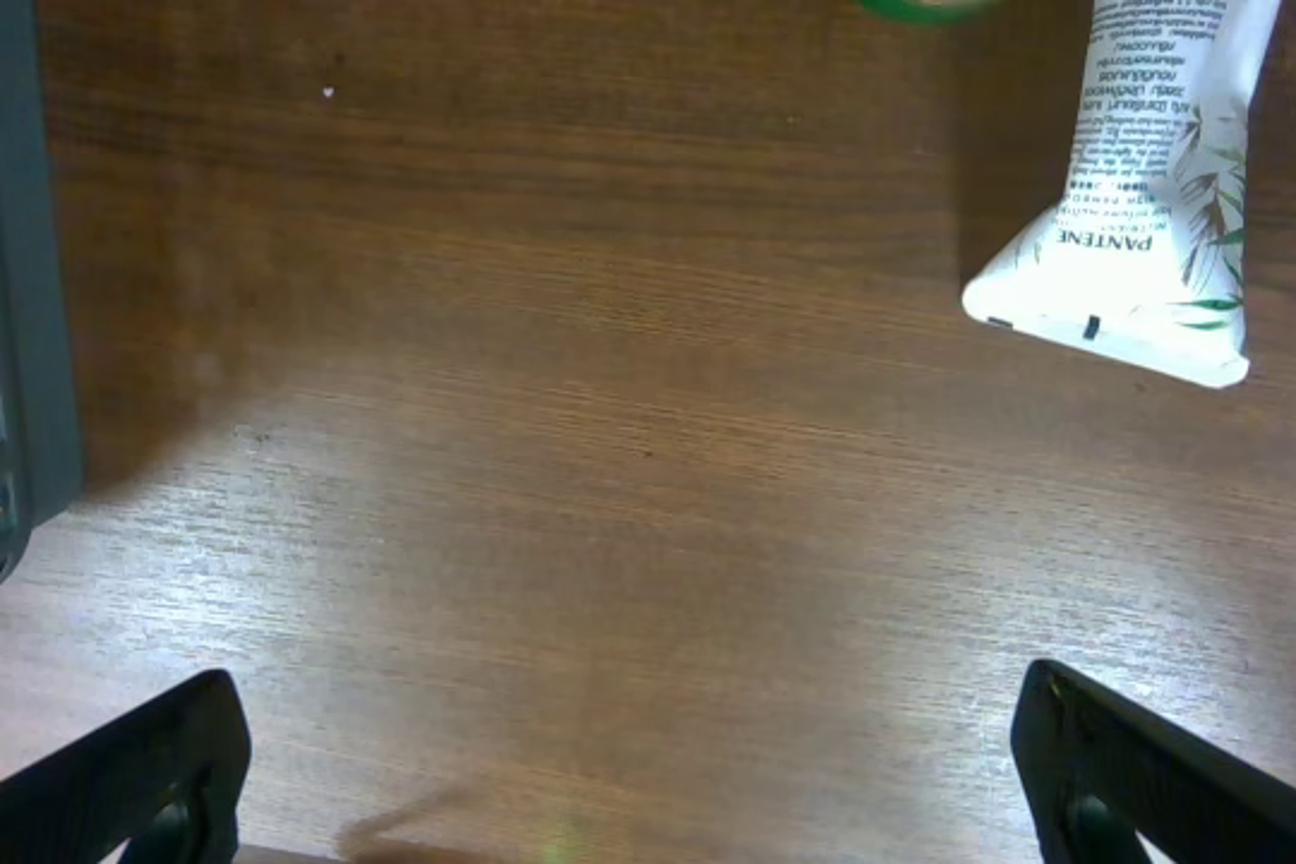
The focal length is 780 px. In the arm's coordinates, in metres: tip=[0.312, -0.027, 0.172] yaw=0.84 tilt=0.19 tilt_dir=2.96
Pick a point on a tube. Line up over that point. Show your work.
Tube: pixel (1117, 279)
Where the gripper would land: (686, 377)
Gap right in the picture ≈ 0.115 m
Gap up in the picture ≈ 0.041 m
Picture right, in the arm's axes = (cos(yaw), sin(yaw)) = (cos(0.84), sin(0.84)) = (0.667, 0.745)
Picture up, in the arm's axes = (-sin(yaw), cos(yaw)) = (-0.745, 0.667)
Move = gap right × picture right + gap up × picture up = 0.115 × (0.667, 0.745) + 0.041 × (-0.745, 0.667) = (0.046, 0.113) m
Target = tip + move = (0.312, -0.027) + (0.046, 0.113) = (0.358, 0.086) m
Length of the move = √(0.046² + 0.113²) = 0.122 m
Lined up already (within 0.02 m)? 0.122 ≥ 0.02, so no
